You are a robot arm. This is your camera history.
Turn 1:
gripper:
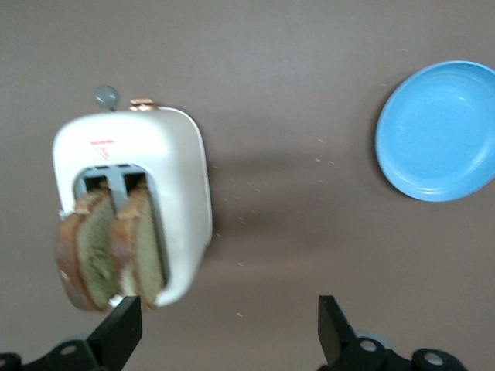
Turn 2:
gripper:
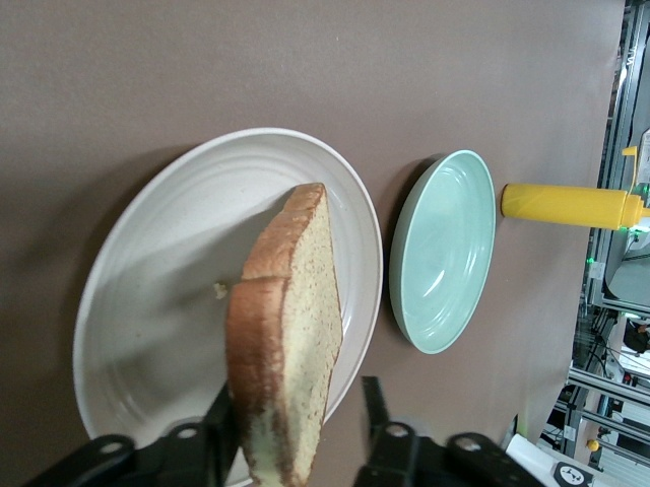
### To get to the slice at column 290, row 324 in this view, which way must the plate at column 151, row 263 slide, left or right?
right

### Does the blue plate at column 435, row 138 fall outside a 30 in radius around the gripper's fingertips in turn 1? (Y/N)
N

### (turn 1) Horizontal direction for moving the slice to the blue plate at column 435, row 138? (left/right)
right

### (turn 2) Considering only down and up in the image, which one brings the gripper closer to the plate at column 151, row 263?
up

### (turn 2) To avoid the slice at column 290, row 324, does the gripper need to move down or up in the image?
down

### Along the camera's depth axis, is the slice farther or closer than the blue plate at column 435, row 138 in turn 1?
closer

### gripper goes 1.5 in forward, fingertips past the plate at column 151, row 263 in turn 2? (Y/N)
Y

